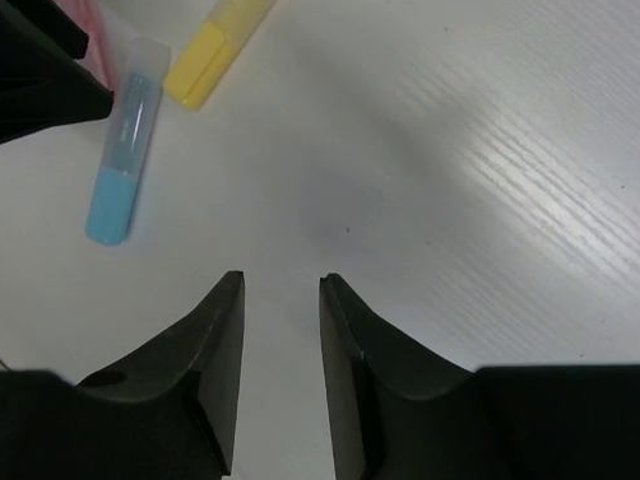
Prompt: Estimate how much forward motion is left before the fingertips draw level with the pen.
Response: around 12.5 centimeters

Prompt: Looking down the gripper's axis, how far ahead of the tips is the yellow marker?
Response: around 15.8 centimeters

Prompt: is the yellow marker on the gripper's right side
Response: no

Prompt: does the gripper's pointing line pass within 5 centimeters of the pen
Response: no

